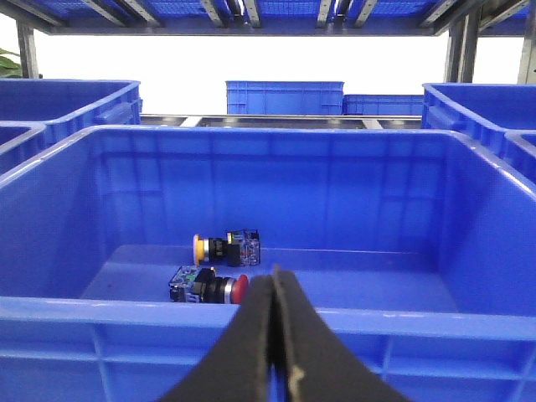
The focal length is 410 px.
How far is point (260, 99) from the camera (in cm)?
152.8
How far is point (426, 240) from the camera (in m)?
0.515
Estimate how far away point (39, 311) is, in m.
0.194
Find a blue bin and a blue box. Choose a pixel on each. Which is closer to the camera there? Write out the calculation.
Blue bin: pixel (403, 229), depth ≈ 51.3 cm
Blue box: pixel (248, 96), depth ≈ 153.1 cm
Comparison: 51.3 < 153.1
Answer: blue bin
